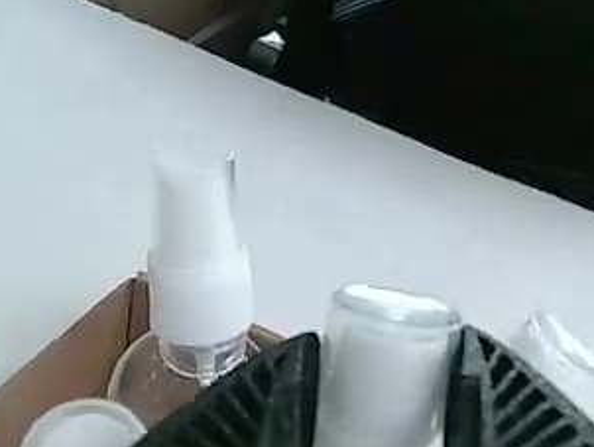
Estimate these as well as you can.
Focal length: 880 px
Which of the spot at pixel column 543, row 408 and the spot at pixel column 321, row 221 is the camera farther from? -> The spot at pixel column 321, row 221, it's more distant.
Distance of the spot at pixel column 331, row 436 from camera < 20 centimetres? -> Yes.
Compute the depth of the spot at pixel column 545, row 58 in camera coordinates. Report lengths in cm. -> The depth is 57.6 centimetres.
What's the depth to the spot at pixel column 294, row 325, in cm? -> Somewhere near 38.4 centimetres.
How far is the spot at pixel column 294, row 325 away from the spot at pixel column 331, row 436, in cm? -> Just about 25.1 centimetres.
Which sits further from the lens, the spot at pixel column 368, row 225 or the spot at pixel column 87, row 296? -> The spot at pixel column 368, row 225 is deeper.
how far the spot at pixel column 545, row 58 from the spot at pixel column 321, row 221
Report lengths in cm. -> That's roughly 22.5 centimetres.
